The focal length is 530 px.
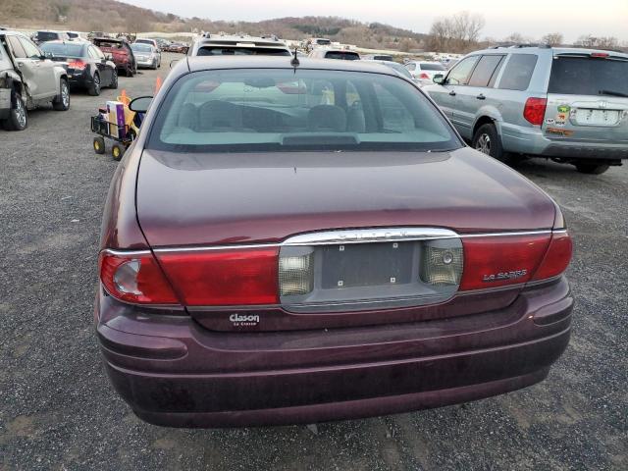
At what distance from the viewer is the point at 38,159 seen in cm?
758

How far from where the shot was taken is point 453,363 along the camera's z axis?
1.92 m

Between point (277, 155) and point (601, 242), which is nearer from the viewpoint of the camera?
point (277, 155)

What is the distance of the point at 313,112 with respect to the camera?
2875 mm

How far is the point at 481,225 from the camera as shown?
74.2 inches

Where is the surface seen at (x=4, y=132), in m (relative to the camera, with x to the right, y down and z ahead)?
(-5.48, -1.82, 9.38)

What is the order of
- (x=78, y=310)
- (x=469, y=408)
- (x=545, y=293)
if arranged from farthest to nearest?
(x=78, y=310)
(x=469, y=408)
(x=545, y=293)

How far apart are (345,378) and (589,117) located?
20.1 ft

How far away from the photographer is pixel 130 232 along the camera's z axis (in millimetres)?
1761

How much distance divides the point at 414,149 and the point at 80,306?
2.32 metres

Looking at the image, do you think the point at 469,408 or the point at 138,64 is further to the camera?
the point at 138,64

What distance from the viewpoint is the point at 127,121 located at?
23.5 feet

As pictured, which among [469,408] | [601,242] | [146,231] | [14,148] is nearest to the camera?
[146,231]

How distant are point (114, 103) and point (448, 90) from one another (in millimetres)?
5304

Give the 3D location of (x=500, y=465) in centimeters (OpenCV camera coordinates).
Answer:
(80, 98, 226)

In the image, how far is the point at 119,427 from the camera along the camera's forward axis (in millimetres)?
2398

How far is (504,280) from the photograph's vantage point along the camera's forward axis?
6.49 feet

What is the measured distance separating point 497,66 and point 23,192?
21.2 feet

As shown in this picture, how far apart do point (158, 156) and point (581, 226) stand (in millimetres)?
4672

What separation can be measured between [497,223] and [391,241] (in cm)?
42

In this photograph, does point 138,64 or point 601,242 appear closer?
point 601,242

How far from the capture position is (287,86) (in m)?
2.99

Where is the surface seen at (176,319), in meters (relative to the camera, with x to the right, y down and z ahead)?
(-0.47, 0.29, 1.80)
